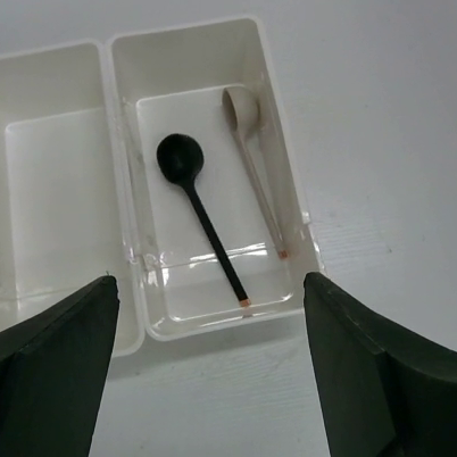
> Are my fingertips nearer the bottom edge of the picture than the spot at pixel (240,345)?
No.
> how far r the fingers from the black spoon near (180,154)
Right now, the black spoon near (180,154) is 29.4 cm from the gripper tips.
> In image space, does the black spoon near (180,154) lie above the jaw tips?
Yes.
